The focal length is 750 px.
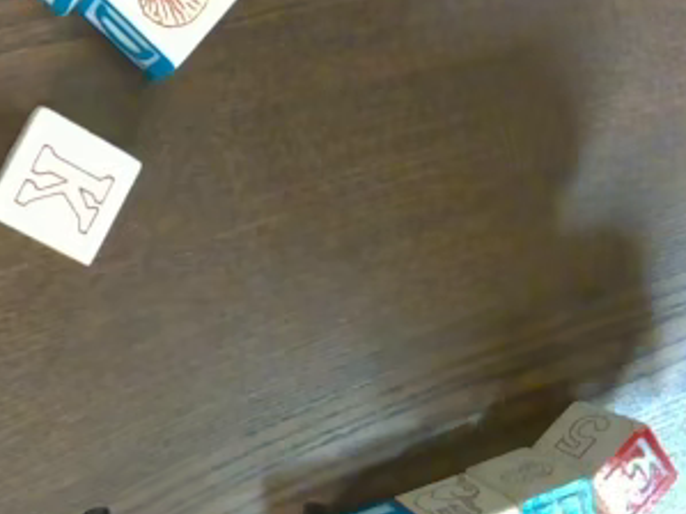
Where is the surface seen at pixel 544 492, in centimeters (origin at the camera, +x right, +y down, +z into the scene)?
(6.6, 7.9, 26.2)

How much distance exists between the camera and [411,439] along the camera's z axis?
277 millimetres

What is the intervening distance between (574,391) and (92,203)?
20.9cm

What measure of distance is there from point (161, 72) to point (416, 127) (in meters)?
0.096

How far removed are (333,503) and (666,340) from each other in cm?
15.8

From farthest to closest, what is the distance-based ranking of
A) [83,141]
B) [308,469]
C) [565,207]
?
[565,207]
[308,469]
[83,141]

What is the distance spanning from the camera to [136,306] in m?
0.225

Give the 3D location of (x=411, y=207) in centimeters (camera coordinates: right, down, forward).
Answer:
(2.3, -1.7, 26.8)

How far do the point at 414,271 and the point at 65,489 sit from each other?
0.456 ft

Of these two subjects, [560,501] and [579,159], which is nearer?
[560,501]

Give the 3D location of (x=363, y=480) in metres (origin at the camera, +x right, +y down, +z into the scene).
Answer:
(0.007, 0.080, 0.269)

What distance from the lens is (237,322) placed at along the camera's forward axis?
9.51 inches

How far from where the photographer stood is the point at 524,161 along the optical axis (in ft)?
0.947

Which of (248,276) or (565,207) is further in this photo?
(565,207)

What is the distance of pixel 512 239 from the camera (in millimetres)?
290

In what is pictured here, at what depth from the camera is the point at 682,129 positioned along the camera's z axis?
32.3 cm

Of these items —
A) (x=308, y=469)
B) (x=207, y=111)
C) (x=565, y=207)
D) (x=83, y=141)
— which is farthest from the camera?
(x=565, y=207)

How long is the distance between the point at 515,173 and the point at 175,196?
128 mm

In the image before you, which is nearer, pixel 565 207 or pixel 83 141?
pixel 83 141

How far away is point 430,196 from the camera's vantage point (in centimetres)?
27.1

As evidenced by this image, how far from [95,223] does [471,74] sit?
14.9cm

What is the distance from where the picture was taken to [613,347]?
12.49 inches

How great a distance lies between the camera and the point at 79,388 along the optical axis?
21.9cm
